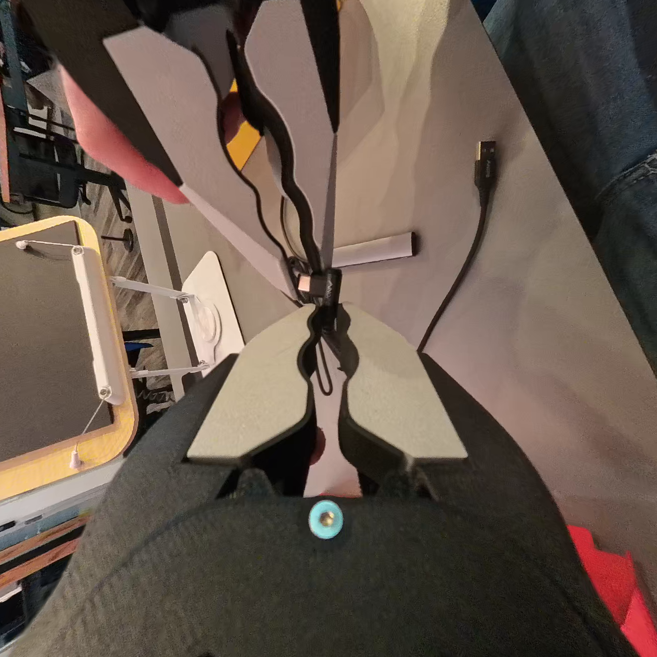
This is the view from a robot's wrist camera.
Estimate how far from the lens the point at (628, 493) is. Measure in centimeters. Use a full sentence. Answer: The camera sees the point at (628, 493) at a depth of 17.6 centimeters.
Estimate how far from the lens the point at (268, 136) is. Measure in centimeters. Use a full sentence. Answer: The camera sees the point at (268, 136) at a depth of 13.1 centimeters.
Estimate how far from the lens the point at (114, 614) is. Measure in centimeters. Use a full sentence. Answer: The camera sees the point at (114, 614) at a depth of 3.9 centimeters.
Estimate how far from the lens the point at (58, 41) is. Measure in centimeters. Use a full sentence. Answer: The camera sees the point at (58, 41) at a depth of 7.9 centimeters.
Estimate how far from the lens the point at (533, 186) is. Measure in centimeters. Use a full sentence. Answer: The camera sees the point at (533, 186) at a depth of 19.1 centimeters.
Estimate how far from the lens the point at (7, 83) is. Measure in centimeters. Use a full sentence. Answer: The camera sees the point at (7, 83) at a depth of 162.5 centimeters.
